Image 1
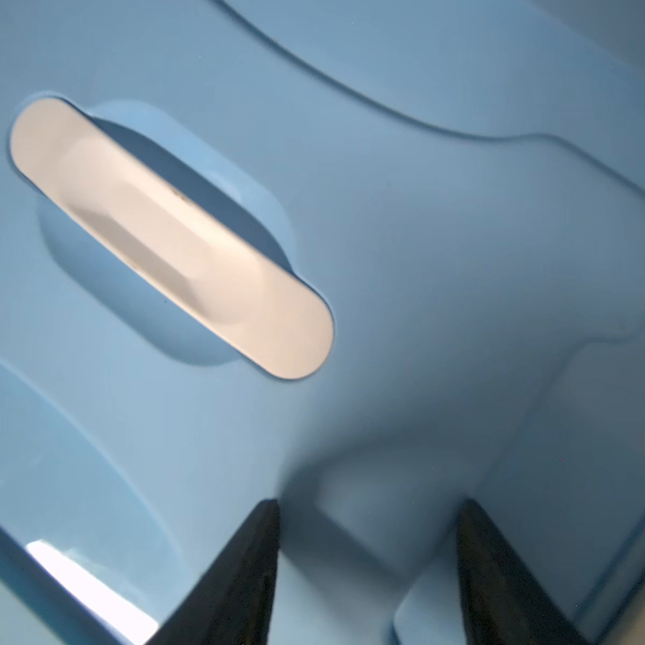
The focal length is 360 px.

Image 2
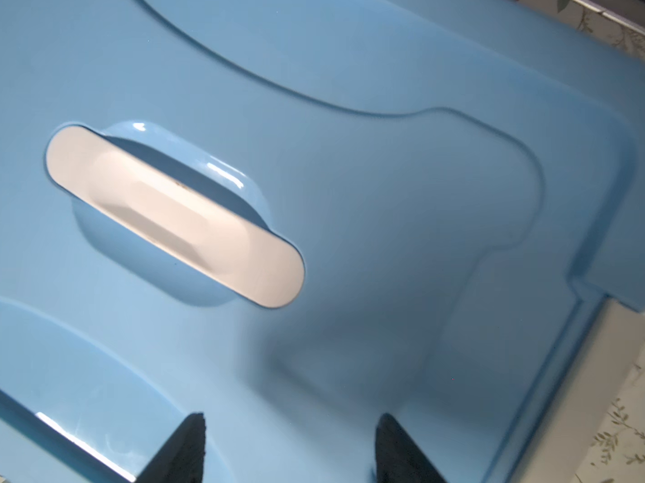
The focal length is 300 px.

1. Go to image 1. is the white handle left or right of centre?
left
